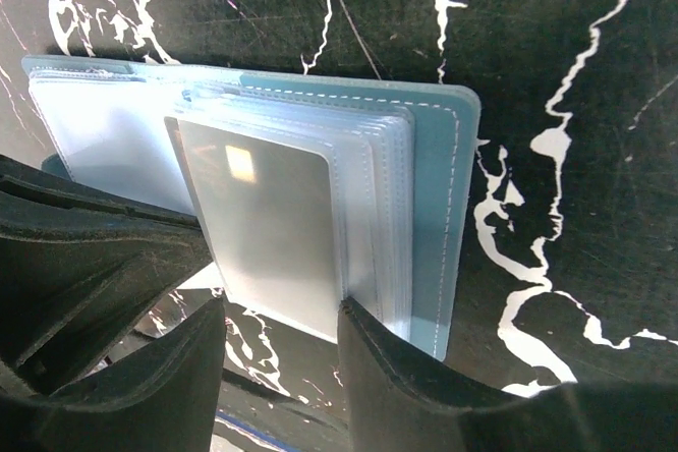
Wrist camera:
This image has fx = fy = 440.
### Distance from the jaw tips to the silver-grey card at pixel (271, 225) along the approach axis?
12 millimeters

